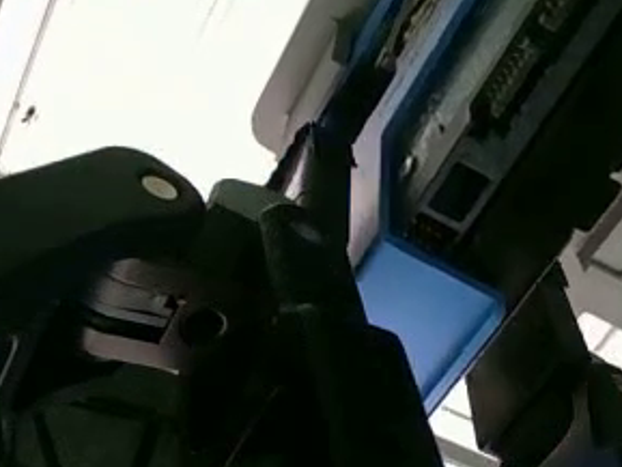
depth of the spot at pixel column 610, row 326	30.6 centimetres.
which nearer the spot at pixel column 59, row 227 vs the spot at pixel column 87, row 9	The spot at pixel column 59, row 227.
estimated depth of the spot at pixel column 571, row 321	13.3 centimetres.
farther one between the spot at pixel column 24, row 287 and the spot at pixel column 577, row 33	The spot at pixel column 577, row 33.
